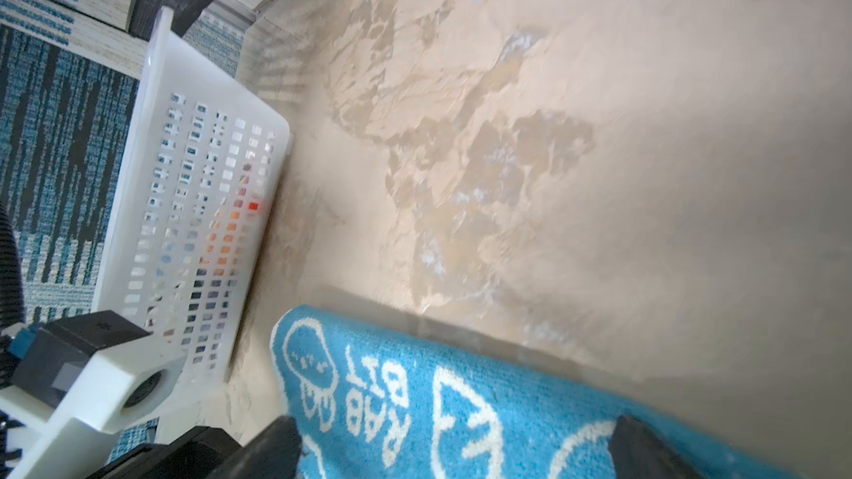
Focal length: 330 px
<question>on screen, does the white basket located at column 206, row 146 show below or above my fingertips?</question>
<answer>above</answer>
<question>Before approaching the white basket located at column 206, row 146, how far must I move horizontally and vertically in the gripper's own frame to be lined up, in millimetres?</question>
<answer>left: 194, up: 43</answer>
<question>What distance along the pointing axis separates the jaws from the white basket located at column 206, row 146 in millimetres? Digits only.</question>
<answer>205</answer>
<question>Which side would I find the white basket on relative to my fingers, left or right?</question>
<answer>left</answer>
